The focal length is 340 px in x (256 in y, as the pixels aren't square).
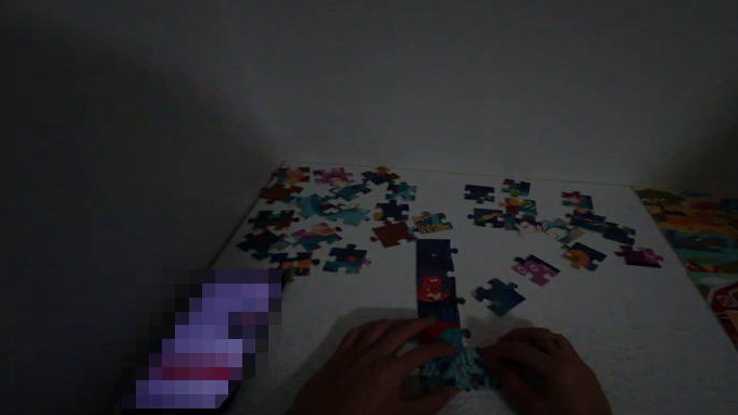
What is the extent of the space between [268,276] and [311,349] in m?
0.110

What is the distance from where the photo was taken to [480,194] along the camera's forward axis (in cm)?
51.3

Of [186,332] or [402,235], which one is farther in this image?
[402,235]

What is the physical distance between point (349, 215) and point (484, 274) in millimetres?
213

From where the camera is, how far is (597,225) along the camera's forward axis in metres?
0.437

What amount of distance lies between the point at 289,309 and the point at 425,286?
14.6 cm

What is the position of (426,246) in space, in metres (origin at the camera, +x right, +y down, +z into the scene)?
(0.075, 0.066, 0.423)

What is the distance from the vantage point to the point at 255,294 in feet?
1.187

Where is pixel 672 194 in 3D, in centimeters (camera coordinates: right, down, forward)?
(52.0, -3.5, 49.5)

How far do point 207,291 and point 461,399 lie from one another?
10.41 inches

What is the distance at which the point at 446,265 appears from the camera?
39.2 centimetres

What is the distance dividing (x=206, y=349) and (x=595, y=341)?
1.241 feet

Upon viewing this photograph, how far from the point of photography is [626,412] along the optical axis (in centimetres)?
23.4

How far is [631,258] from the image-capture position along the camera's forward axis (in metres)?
0.380

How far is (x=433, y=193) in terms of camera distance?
518 mm

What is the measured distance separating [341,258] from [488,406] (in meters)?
0.258

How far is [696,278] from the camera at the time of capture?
1.125 feet

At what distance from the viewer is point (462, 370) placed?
0.924 feet

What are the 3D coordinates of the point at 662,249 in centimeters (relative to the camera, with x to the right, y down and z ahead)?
(40.5, 7.3, 39.0)
